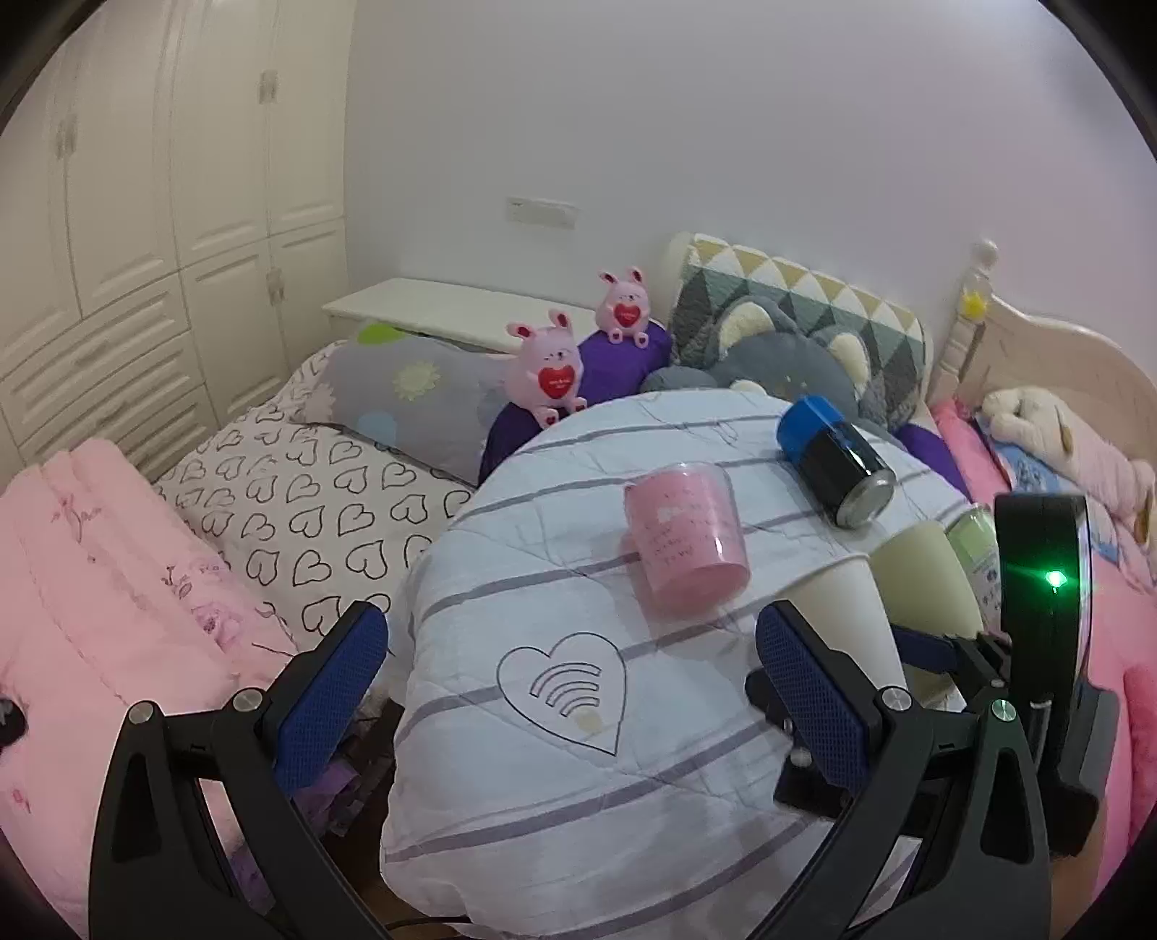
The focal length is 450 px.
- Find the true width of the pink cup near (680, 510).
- 5.8 cm
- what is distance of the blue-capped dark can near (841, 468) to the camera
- 30.0 cm
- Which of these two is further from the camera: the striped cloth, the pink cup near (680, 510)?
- the pink cup
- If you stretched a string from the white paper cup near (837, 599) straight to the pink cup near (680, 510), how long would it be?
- 9.6 cm
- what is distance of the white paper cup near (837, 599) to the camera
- 18.2 cm
